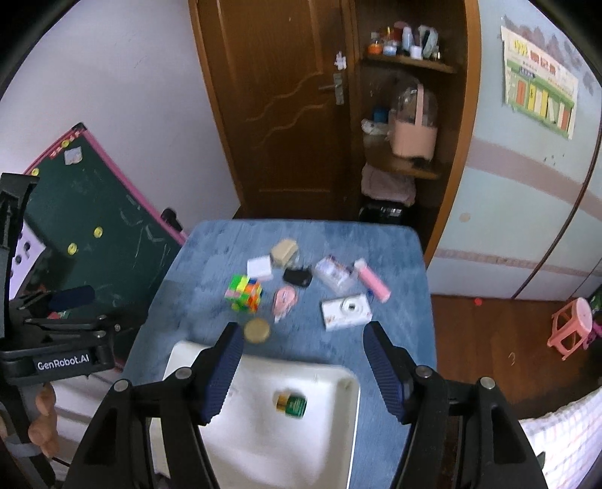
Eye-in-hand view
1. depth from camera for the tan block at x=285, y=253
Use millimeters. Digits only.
500
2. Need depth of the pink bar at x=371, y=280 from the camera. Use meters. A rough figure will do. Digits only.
0.46
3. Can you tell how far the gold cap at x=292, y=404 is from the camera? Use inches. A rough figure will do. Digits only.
12
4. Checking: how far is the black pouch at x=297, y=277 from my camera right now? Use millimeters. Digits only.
494
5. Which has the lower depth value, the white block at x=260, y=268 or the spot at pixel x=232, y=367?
spot at pixel x=232, y=367
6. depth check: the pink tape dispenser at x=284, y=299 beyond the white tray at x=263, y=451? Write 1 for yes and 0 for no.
1
